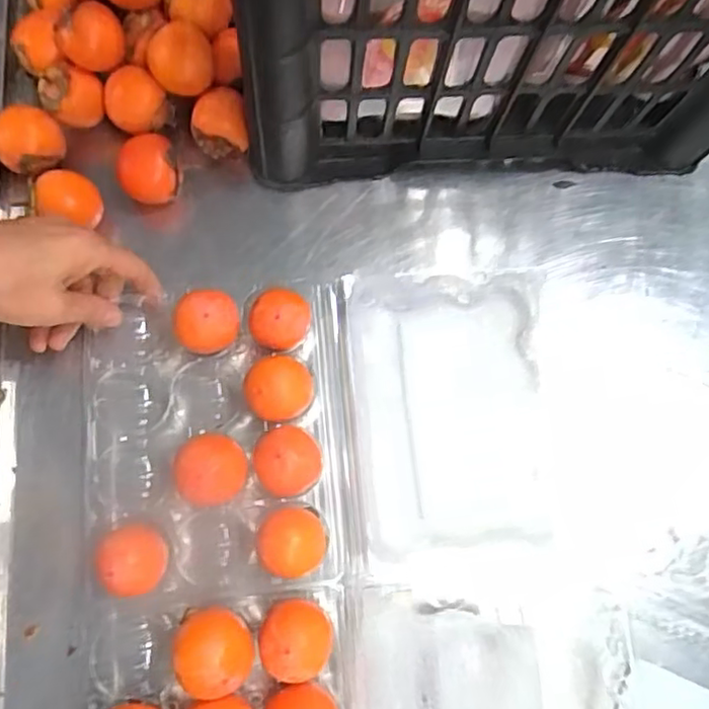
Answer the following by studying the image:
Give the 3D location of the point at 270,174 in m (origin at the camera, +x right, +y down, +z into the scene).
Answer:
(-0.060, -0.129, 0.477)

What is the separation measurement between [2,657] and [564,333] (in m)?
0.42

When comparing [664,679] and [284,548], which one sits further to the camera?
[664,679]

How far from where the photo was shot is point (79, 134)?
495mm

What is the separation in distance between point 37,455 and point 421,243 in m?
0.30

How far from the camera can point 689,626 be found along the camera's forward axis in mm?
431

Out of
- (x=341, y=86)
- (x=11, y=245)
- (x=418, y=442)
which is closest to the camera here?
(x=11, y=245)

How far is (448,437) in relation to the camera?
1.487ft

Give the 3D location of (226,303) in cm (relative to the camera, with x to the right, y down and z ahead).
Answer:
(-8.0, -3.2, 41.6)

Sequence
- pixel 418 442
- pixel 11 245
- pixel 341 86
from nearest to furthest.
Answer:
pixel 11 245, pixel 341 86, pixel 418 442

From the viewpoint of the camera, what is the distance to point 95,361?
422 millimetres

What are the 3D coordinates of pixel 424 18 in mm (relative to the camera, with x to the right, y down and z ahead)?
(37, -176, 347)

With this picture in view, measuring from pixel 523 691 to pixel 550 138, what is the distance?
0.36 metres

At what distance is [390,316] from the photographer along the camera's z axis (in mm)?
455

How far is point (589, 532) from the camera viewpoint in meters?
0.45

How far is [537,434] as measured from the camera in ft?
1.50

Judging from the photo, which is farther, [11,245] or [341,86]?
[341,86]

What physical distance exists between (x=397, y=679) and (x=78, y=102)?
42.5 cm

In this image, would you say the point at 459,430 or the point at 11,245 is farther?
the point at 459,430

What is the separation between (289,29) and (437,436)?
26.4cm

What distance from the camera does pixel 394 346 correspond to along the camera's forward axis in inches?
17.96

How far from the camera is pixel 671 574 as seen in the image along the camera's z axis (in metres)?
0.44

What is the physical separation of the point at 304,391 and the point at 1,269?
18.1 cm
